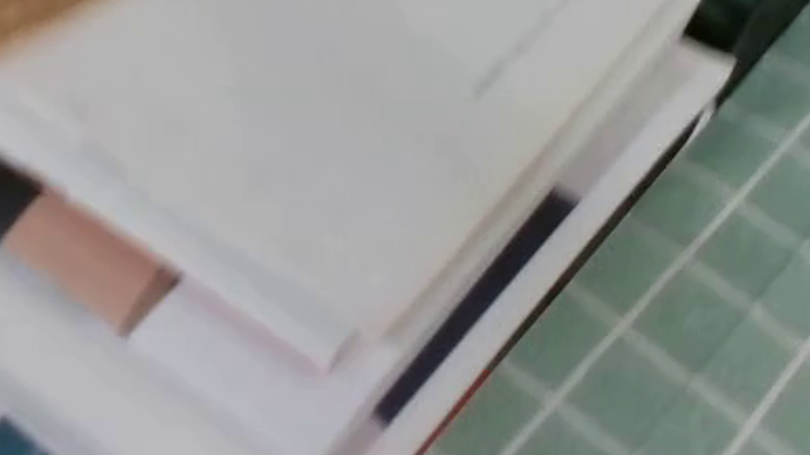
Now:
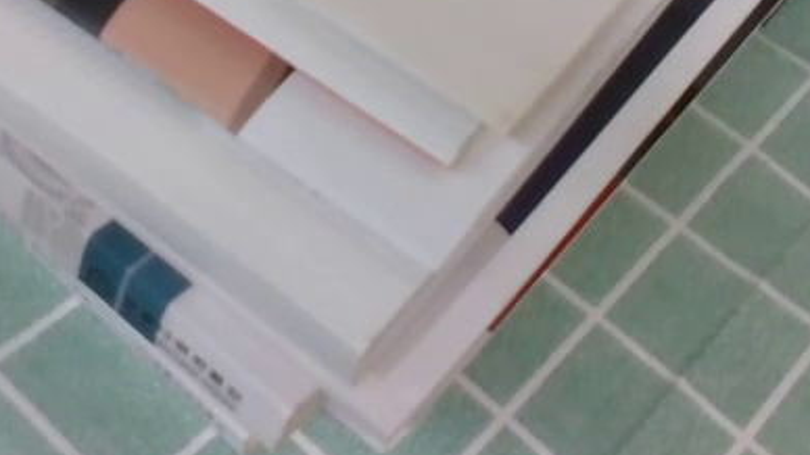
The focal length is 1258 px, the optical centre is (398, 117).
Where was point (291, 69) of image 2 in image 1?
[178, 279]
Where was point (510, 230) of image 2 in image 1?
[386, 422]
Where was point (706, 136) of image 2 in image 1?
[581, 315]
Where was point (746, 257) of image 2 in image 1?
[616, 436]
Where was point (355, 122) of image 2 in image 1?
[236, 325]
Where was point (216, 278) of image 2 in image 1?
out of view
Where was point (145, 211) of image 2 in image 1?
[34, 413]
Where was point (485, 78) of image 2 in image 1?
[356, 284]
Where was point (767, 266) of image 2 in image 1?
[636, 444]
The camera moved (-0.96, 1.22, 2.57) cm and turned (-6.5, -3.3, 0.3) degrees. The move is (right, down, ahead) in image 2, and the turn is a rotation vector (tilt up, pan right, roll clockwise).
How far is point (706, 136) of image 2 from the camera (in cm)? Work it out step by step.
Same point in image 1: (581, 315)
Lens distortion: small
Without the rotation = (581, 315) rotated by (6.5, 3.3, -0.3) degrees = (654, 171)
Parallax in x = 654 - 706 = -52 px
Pixels from centre = 654 - 398 = 256 px
Depth = (focal length × move right - pixels from centre × move ahead) / parallax = (1258 × (-0.96) - 256 × 2.57) / (-52) = (-1207.68 - 657.92) / (-52) = -1865.6 / (-52) = 35.9 cm
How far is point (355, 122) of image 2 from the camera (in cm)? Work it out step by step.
Same point in image 1: (236, 325)
Lens distortion: small
Without the rotation = (236, 325) rotated by (6.5, 3.3, -0.3) degrees = (311, 180)
Parallax in y = 180 - 122 = 58 px
Pixels from centre = 180 - 117 = 63 px
Depth = (focal length × move down - pixels from centre × move ahead) / parallax = (1258 × 1.22 - 63 × 2.57) / 58 = (1534.76 - 161.91) / 58 = 1372.85 / 58 = 23.7 cm
